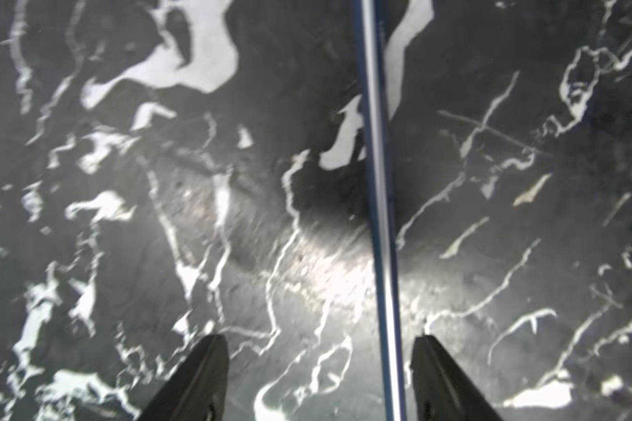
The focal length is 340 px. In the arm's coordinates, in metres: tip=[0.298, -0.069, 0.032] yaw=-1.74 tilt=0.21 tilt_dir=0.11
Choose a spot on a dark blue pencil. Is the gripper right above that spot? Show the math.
Dark blue pencil: pixel (374, 138)
Spot straight below the gripper: (325, 304)
Error right in the image: about 0.015 m
Error up in the image: about 0.054 m
Image right, in the arm's axes = (cos(yaw), sin(yaw)) = (cos(-1.74), sin(-1.74)) = (-0.168, -0.986)
Image up, in the arm's axes = (-sin(yaw), cos(yaw)) = (0.986, -0.168)
Move = error right * image right + error up * image up = 0.015 * (-0.168, -0.986) + 0.054 * (0.986, -0.168) = (0.051, -0.024) m
Target = tip + move = (0.298, -0.069) + (0.051, -0.024) = (0.349, -0.093) m
Distance to move = sqrt(0.051^2 + (-0.024)^2) = 0.056 m
Lined up (within 0.02 m)? 0.056 >= 0.02, so no
